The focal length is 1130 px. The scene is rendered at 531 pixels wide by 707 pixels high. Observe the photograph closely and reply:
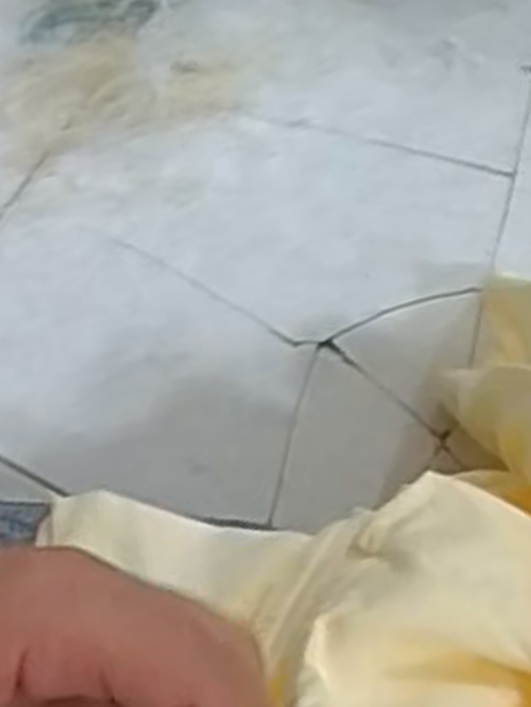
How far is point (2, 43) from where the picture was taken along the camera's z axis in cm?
63.1

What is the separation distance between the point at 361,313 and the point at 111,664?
353mm

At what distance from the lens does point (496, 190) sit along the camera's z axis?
605 millimetres

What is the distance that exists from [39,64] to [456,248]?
0.833 ft

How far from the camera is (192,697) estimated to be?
9.80 inches

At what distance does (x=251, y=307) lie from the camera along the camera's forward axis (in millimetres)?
579

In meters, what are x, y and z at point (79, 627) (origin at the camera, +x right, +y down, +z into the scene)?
(-0.039, 0.057, 0.249)

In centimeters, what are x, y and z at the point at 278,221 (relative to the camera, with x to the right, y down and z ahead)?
(0.7, -7.0, 59.5)

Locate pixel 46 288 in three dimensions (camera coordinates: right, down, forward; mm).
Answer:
(-112, -34, 583)

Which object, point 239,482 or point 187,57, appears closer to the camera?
point 239,482

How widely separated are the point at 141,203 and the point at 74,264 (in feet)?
0.158

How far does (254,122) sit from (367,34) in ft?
0.292

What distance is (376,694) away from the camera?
326mm

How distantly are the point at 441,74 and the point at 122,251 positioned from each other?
21.0 cm

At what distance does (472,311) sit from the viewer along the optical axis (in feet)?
1.923

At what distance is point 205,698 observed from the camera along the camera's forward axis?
0.250 metres

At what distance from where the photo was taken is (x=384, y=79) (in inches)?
24.84

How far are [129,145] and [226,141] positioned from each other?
52mm

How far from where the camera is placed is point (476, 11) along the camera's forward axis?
2.104 feet
